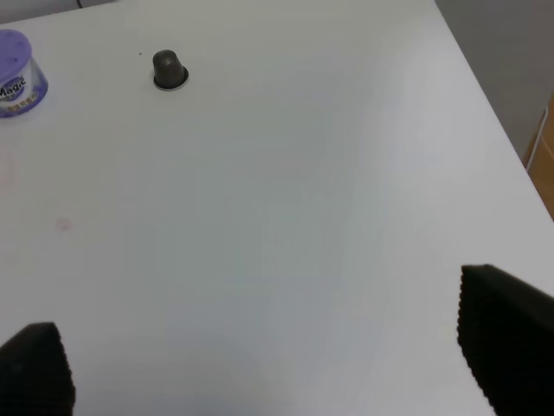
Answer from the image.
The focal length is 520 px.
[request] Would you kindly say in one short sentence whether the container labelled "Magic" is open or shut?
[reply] The container is shut.
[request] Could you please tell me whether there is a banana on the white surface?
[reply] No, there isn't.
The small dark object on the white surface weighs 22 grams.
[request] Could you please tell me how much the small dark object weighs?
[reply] 22 grams
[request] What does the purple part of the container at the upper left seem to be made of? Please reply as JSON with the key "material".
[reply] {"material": "plastic"}
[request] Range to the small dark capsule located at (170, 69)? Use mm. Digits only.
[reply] 540
